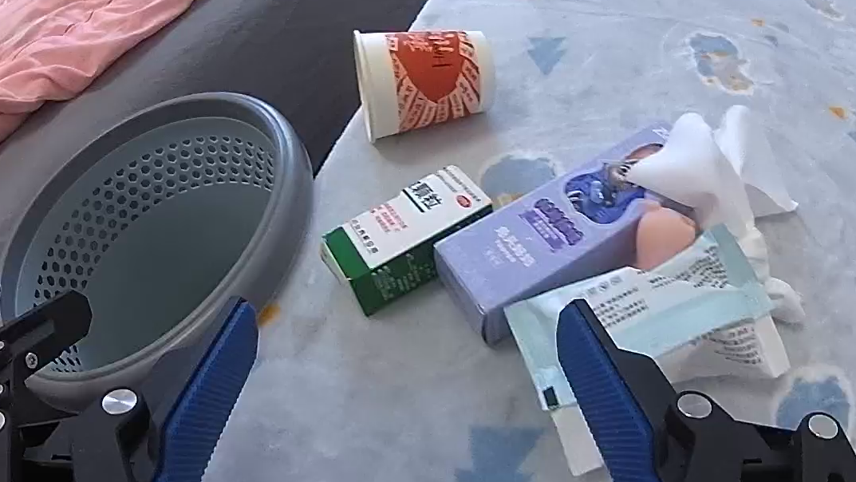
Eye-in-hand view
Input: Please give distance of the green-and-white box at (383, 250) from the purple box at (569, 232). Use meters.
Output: Looks like 0.084 meters.
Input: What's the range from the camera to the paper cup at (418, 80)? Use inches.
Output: It's 11.1 inches away.
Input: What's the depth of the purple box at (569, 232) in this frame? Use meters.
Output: 0.209 meters or so.
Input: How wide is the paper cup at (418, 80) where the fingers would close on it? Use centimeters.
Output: My estimate is 5.7 centimeters.
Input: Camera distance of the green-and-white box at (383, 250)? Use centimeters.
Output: About 22.2 centimeters from the camera.
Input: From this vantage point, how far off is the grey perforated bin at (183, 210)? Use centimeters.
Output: It's about 43.6 centimeters away.
